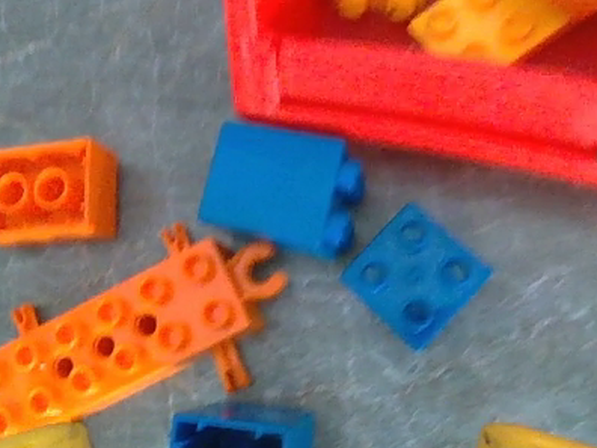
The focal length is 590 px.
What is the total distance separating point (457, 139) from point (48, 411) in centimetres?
14.9

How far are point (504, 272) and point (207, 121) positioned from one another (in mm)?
115

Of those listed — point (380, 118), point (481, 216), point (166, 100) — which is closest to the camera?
point (380, 118)

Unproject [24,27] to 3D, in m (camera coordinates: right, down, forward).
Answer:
(-0.114, -0.082, 0.242)

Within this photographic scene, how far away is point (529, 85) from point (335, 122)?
0.173ft

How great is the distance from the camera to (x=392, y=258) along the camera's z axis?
17.3 cm

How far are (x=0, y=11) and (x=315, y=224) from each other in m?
0.178

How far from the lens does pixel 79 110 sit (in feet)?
0.749

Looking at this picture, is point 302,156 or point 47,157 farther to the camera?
point 47,157

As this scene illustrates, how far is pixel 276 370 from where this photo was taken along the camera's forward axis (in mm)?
193

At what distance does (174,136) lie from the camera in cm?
21.8

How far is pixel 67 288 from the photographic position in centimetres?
21.4

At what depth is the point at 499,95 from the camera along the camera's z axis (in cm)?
15.4

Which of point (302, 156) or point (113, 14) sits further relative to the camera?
point (113, 14)

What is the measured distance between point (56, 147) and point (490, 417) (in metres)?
0.166

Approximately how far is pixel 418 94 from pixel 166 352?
10.7cm

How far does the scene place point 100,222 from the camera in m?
0.200

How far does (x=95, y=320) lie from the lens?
7.38 inches

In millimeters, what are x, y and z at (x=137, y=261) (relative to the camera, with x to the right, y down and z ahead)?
(-58, 14, 211)

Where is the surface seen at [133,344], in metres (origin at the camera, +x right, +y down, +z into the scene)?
(-0.052, 0.038, 0.185)

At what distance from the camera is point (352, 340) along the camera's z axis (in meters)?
0.190

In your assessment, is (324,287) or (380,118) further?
(324,287)

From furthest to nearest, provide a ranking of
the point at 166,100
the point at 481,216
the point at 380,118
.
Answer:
the point at 166,100 > the point at 481,216 > the point at 380,118
